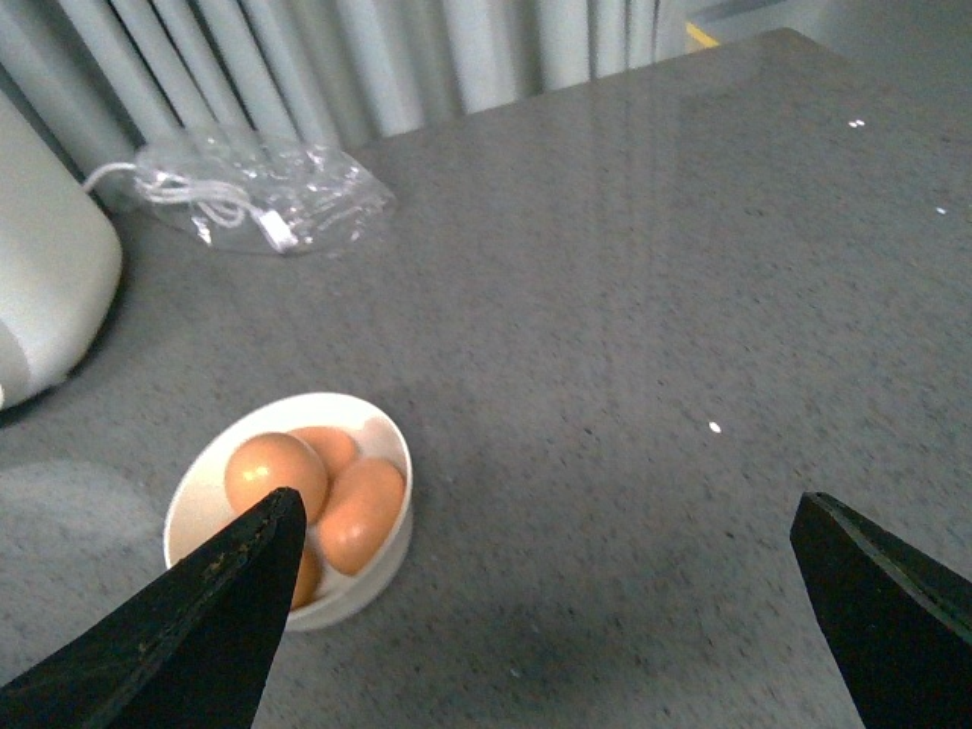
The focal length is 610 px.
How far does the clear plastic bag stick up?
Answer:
Roughly 5.4 centimeters.
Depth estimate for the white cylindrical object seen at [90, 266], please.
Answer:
Roughly 43.4 centimeters.
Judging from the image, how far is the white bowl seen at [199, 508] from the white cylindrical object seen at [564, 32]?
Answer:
Roughly 53.2 centimeters.
